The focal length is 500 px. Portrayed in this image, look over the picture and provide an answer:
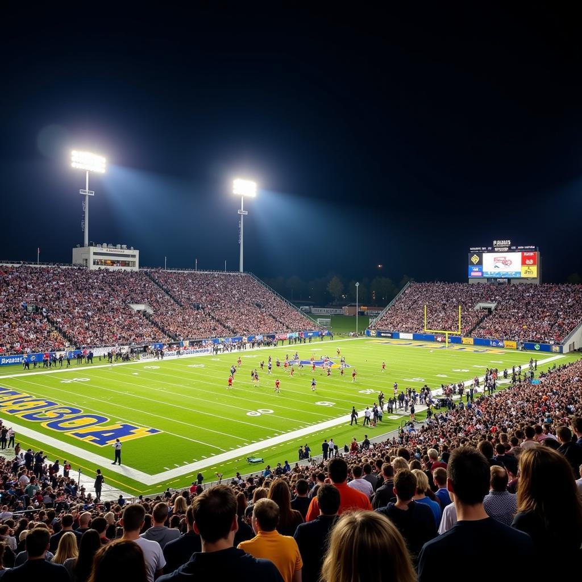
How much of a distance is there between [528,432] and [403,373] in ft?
108

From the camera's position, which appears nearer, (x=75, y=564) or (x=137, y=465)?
(x=75, y=564)

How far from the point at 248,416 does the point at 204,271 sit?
53.0 metres

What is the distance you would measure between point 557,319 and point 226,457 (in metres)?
53.0

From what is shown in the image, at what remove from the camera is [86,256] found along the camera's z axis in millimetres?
62438

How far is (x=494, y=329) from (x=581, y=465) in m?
61.6

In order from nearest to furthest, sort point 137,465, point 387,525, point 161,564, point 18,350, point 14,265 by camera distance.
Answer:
point 387,525 → point 161,564 → point 137,465 → point 18,350 → point 14,265

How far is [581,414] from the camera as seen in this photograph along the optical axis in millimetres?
13812

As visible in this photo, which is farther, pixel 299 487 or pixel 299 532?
pixel 299 487

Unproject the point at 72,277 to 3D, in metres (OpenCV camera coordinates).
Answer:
(-24.83, -1.52, 57.16)

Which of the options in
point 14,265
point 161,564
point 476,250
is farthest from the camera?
point 476,250

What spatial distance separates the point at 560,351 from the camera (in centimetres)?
5400

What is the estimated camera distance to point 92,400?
28.7 m

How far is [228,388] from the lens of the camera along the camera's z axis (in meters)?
33.0

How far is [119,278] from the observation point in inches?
2440

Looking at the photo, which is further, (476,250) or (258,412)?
(476,250)

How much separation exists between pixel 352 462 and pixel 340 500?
9060 millimetres

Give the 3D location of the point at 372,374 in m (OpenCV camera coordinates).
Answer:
(6.38, 6.56, 39.34)

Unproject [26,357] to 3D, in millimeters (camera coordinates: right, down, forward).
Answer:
(-21174, 5311, 40344)

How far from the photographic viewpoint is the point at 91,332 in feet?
158

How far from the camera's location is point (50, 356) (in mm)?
41469

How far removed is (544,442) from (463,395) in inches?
1085

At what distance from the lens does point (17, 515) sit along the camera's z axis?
1138 cm
